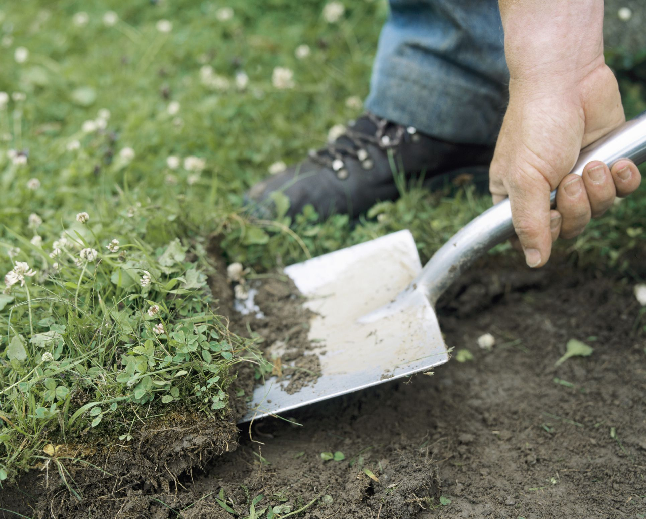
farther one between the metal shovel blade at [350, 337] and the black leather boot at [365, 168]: The black leather boot.
